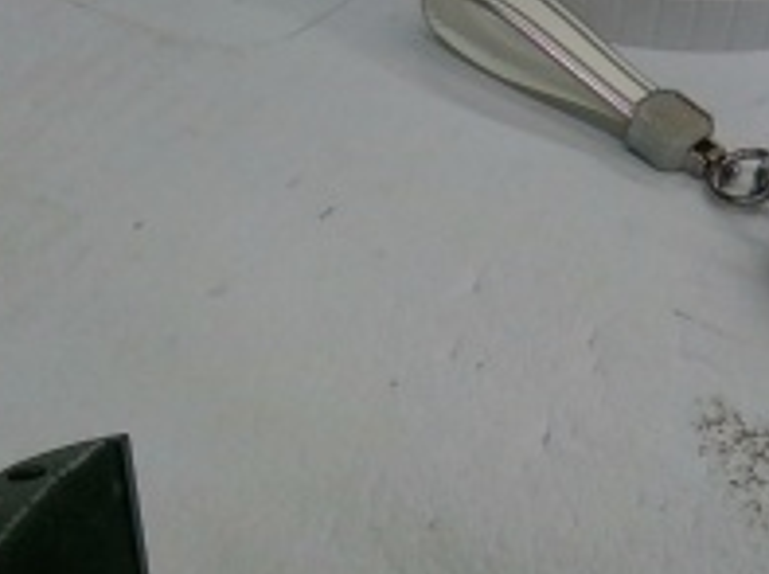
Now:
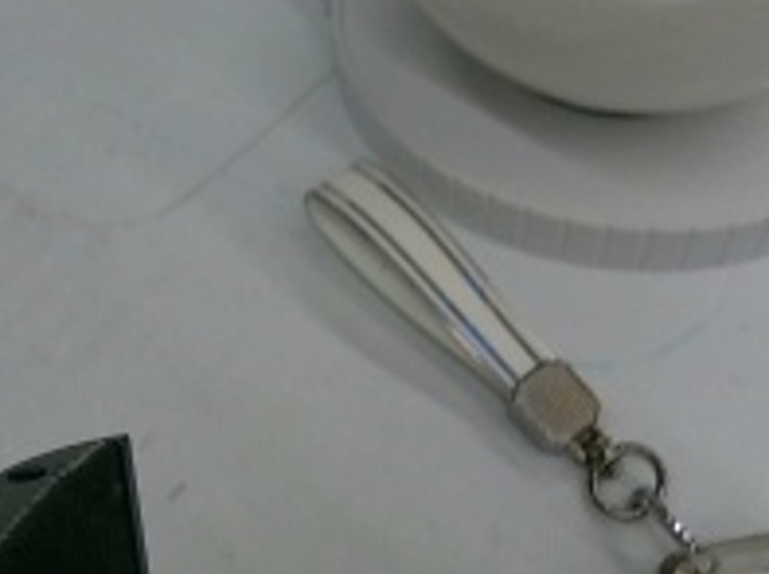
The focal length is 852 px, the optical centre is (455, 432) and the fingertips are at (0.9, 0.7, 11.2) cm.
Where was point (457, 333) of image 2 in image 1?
[573, 72]
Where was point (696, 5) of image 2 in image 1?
out of view
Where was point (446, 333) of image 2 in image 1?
[561, 82]
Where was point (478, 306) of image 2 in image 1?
[588, 49]
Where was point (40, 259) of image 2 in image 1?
[183, 71]
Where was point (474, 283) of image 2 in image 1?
[582, 31]
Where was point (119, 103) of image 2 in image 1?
out of view
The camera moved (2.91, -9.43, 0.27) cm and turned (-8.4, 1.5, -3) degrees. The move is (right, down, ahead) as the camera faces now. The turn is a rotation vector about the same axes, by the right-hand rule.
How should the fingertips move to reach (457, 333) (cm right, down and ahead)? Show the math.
Match in image 1: (573, 72)
Lens distortion: small
Without the rotation = (573, 72) rotated by (8.4, -1.5, 3) degrees = (582, -78)
Parallax in y = -78 - 333 = -411 px
Pixels from centre = -78 - 432 = -510 px
Depth = (focal length × move down - pixels from centre × move ahead) / parallax = (852 × (-9.43) - (-510) × 0.27) / (-411) = (-8034.36 - (-137.7)) / (-411) = -7896.66 / (-411) = 19.2 cm
Right of the camera = (x - centre x) × depth / focal length = (457 - 455) × 19.2 / 852 = 0.0 cm
Down from the camera = (y - centre y) × depth / focal length = (333 - 432) × 19.2 / 852 = -2.2 cm
Offset = (right, down, depth) - fingertips = (0.0, -2.2, 19.2) - (0.9, 0.7, 11.2) = (-0.9, -2.9, 8.0) cm
Between the fingers? no
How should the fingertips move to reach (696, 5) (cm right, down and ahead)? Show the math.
Match in image 1: out of view, so can't triangulate
Estimated depth ≈ 16.1 cm
Right of the camera = (x - centre x) × depth / focal length = (696 - 455) × 16.1 / 852 = 4.6 cm
Down from the camera = (y - centre y) × depth / focal length = (5 - 432) × 16.1 / 852 = -8.1 cm
Offset = (right, down, depth) - fingertips = (4.6, -8.1, 16.1) - (0.9, 0.7, 11.2) = (3.7, -8.8, 4.9) cm
Between the fingers? no
